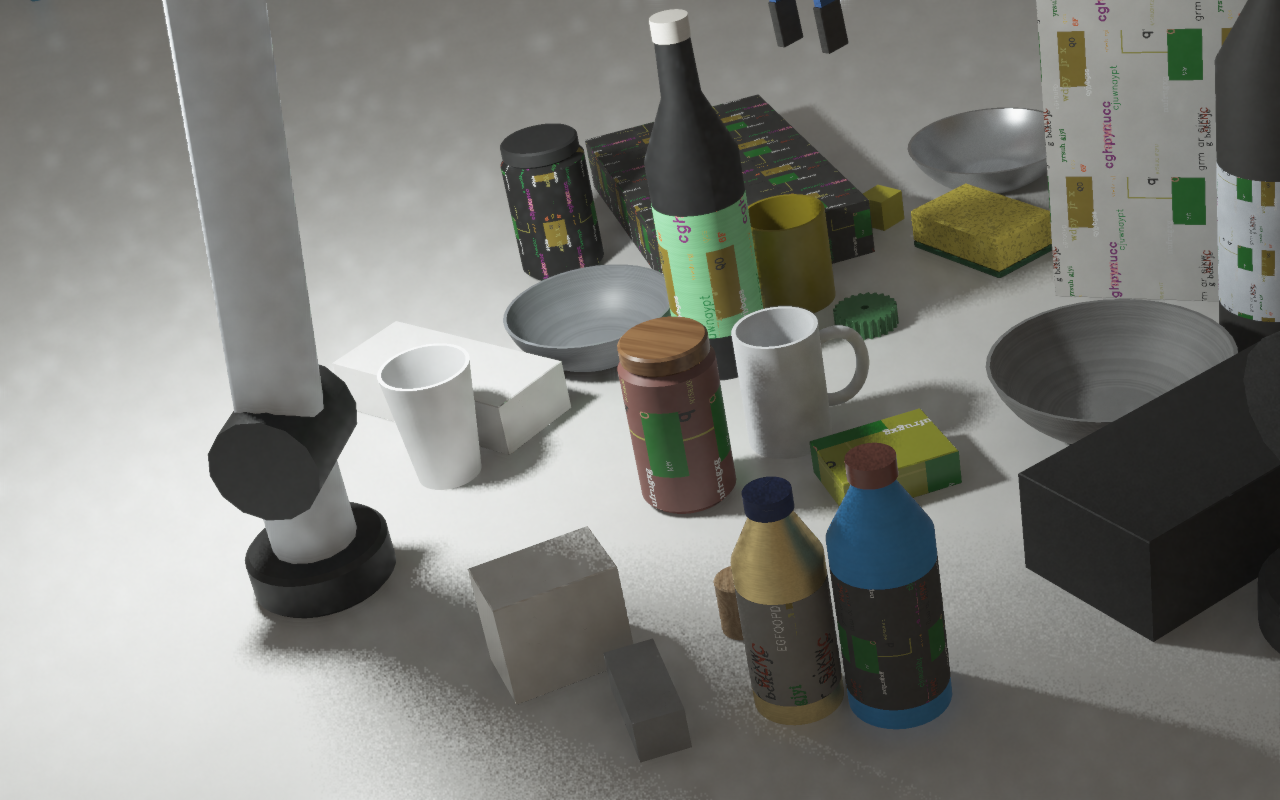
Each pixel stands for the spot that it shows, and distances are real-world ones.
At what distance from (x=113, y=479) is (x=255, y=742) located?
419mm

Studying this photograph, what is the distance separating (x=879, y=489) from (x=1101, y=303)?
0.449m

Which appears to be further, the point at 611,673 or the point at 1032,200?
the point at 1032,200

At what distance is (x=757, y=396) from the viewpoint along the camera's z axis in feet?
4.686

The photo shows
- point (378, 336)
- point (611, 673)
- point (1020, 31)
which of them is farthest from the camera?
point (1020, 31)

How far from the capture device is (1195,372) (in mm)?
1420

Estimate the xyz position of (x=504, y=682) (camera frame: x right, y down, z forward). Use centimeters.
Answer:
(-9.0, 18.7, 126.4)

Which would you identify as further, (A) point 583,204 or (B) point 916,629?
(A) point 583,204

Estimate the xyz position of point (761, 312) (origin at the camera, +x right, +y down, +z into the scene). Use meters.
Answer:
(0.093, -0.067, 1.454)

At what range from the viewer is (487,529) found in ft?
4.701

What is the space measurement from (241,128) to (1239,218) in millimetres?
721

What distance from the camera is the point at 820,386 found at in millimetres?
1434

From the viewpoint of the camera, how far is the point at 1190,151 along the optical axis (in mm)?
1487

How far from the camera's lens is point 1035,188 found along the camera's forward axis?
1.783 m

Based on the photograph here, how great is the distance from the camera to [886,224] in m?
1.758

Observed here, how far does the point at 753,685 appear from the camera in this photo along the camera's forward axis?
3.900 feet

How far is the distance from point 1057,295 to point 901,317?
131 mm
